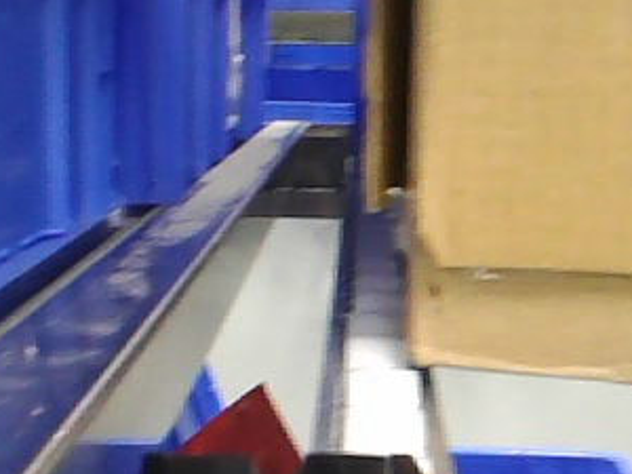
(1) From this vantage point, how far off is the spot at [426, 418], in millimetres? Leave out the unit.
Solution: 310
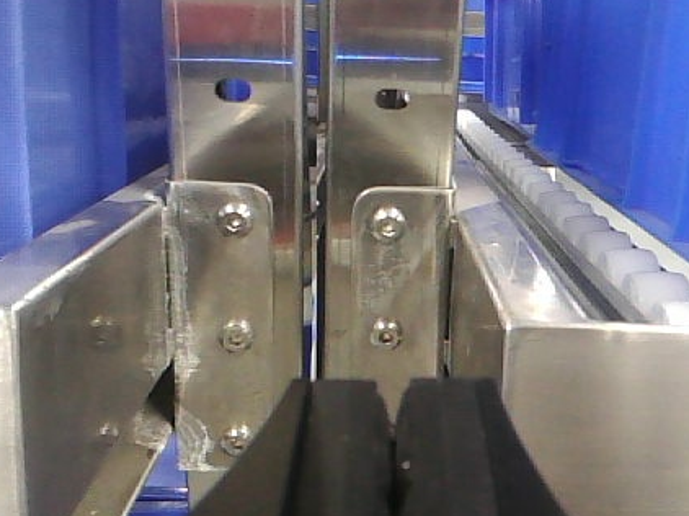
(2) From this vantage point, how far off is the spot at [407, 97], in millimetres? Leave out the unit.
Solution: 264
